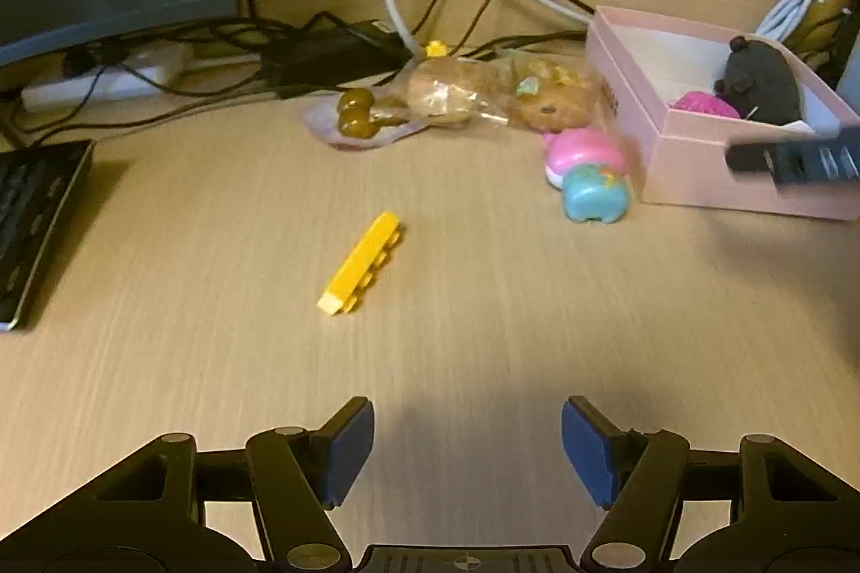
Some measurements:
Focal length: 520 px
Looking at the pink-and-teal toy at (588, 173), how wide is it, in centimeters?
5
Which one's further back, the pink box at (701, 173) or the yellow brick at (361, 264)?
pink box
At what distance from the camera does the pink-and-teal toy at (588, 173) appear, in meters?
0.28
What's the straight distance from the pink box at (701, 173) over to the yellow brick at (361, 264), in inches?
8
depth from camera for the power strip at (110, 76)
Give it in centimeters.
35
